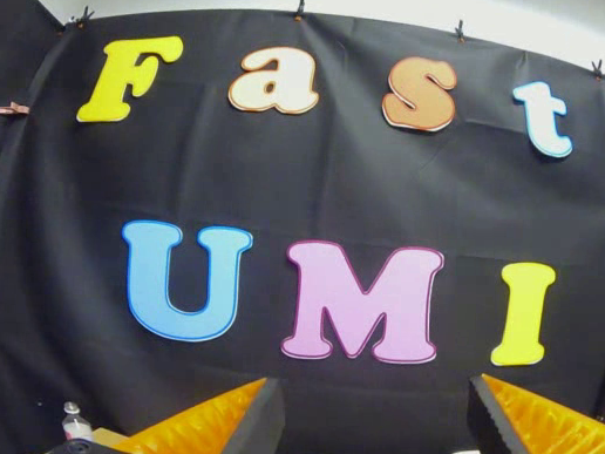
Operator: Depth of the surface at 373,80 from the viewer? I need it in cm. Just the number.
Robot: 106.7
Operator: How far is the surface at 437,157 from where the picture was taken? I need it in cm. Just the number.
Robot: 100.2
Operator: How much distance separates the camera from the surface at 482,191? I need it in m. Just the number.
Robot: 0.971
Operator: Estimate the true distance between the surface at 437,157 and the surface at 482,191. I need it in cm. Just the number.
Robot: 16.6
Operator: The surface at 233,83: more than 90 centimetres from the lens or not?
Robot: yep
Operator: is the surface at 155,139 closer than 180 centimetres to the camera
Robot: yep
